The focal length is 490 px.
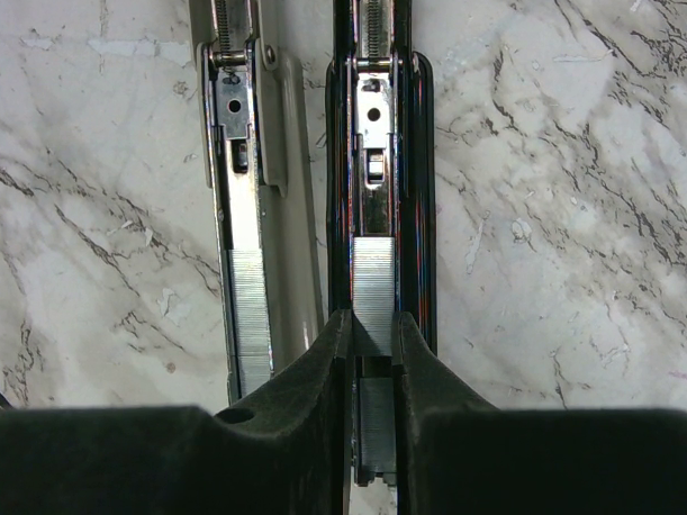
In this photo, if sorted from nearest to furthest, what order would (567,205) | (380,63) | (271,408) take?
(271,408) → (380,63) → (567,205)

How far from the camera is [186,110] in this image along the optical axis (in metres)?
0.19

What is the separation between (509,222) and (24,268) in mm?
195

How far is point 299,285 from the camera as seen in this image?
182mm

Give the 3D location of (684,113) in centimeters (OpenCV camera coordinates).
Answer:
(11.8, -5.0, 15.6)

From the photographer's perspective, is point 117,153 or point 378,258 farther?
point 117,153

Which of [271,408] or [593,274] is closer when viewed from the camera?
[271,408]

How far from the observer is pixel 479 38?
0.17m

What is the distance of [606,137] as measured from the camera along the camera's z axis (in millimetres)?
162

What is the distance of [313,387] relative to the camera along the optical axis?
0.09 meters

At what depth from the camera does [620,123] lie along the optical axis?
0.528 feet

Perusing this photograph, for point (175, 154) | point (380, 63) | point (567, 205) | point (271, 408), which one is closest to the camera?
point (271, 408)

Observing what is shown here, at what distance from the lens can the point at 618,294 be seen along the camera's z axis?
0.555 feet

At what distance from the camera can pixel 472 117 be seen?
170mm

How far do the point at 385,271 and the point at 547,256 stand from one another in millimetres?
64

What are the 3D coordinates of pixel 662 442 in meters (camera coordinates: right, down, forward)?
(0.021, 0.012, 0.030)

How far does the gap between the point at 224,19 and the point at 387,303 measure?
10.3 cm

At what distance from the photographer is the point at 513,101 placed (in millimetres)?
167

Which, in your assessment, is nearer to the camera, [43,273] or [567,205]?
[567,205]

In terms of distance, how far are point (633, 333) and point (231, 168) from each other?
155mm

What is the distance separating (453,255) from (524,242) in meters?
0.03

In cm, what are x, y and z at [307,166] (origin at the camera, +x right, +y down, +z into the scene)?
(-1.3, -3.3, 18.2)

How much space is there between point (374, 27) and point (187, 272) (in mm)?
116
